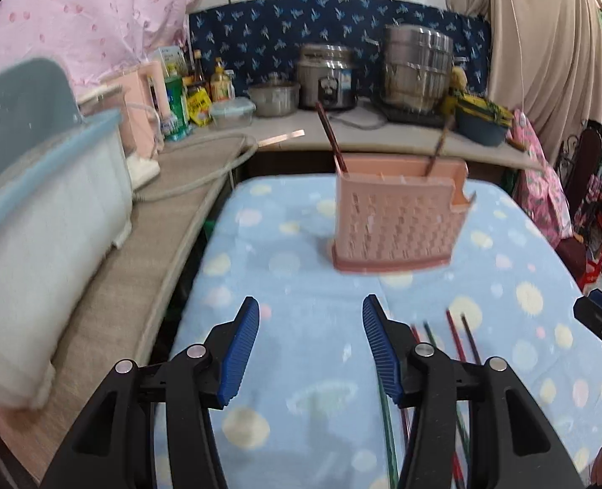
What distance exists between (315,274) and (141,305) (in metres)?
0.23

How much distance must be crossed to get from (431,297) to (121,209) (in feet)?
1.43

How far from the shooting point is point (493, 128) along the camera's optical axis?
630mm

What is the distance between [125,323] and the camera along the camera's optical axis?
0.23m

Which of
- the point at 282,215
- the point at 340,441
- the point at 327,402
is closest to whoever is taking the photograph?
the point at 340,441

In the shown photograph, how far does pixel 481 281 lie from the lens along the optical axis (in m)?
0.32

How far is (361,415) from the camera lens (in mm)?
216

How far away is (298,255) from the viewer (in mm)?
387

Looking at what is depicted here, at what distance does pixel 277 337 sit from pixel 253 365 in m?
0.04

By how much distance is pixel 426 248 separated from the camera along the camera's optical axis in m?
0.33

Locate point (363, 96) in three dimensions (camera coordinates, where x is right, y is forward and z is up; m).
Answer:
(0.298, 1.079, 0.716)

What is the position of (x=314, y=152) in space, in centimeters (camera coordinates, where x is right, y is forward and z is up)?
(4.0, 73.6, 27.5)

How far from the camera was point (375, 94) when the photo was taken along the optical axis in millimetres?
966

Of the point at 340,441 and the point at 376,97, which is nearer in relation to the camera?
the point at 340,441

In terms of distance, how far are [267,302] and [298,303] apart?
4.0 cm

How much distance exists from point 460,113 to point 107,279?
3.515ft

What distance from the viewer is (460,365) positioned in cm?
6.8

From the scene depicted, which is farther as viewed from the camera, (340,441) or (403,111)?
(403,111)

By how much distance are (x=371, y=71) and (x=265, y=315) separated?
3.819 ft

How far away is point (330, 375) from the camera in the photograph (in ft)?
0.83

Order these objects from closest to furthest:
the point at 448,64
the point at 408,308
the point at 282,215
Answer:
the point at 408,308
the point at 282,215
the point at 448,64

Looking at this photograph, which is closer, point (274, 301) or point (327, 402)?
point (327, 402)

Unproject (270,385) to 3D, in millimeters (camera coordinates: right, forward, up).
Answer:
(-34, 246, -150)
